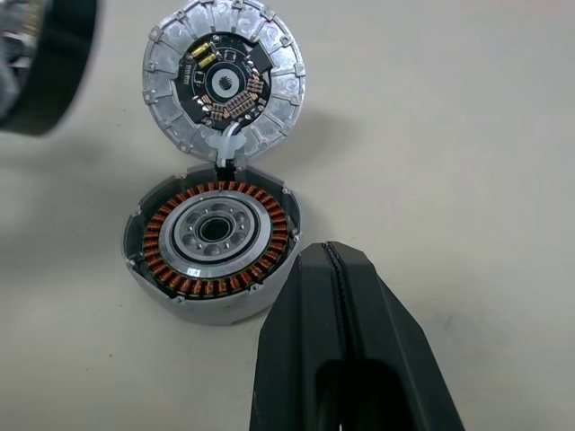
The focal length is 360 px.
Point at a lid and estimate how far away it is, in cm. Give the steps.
Pixel: (225, 69)
Opposite edges: (154, 118), (293, 40)
Apparent size = √((293 - 154)² + (118 - 40)²) = 159 px
Physical size ≈ 9.3 cm
Depth = focal length × physical size / apparent size = 360 × 9.3 / 159 = 21.1 cm
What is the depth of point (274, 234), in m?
0.192
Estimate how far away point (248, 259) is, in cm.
18.1
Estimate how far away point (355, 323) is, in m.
0.064
